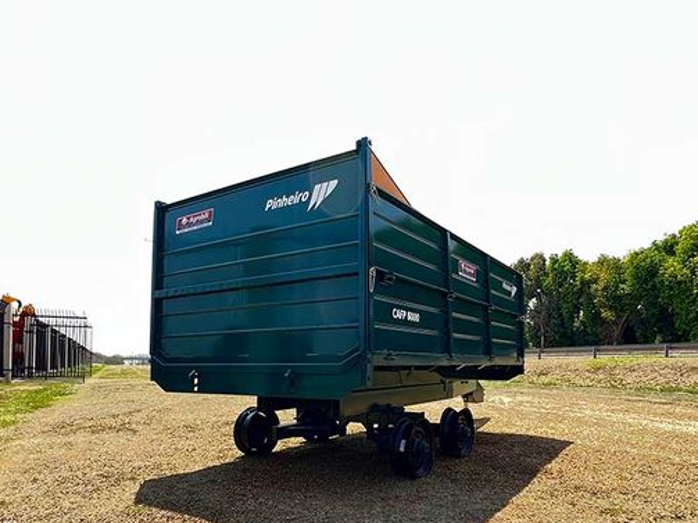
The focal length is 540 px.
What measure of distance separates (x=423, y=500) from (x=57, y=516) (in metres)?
3.02

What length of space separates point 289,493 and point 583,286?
52557 mm

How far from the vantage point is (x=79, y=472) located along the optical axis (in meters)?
5.51

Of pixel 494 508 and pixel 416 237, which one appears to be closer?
pixel 494 508

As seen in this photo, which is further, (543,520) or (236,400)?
(236,400)

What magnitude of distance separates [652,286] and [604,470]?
154ft

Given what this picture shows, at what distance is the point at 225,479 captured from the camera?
539 cm

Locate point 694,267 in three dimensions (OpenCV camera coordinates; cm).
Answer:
(2698, 48, 4142)

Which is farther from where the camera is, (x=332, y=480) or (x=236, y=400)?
(x=236, y=400)

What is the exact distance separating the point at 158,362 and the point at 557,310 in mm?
53260

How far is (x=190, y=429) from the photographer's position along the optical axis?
324 inches

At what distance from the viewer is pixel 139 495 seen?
4.77 meters

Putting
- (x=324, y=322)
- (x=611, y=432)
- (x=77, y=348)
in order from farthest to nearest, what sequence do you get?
(x=77, y=348)
(x=611, y=432)
(x=324, y=322)

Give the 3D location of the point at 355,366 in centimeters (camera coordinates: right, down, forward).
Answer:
(6, 93, 469)

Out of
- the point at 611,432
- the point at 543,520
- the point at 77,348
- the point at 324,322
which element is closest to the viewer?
the point at 543,520

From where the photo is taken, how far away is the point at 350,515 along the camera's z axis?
4.36 m

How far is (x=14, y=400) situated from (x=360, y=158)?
11.5 metres

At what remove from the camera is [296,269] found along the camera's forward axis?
5302 millimetres

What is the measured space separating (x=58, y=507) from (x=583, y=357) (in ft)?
88.6

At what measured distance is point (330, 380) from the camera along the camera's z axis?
484 cm

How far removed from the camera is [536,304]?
55838mm

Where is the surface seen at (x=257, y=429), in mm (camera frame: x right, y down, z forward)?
(-1098, 2021, 6406)

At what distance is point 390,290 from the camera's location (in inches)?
205
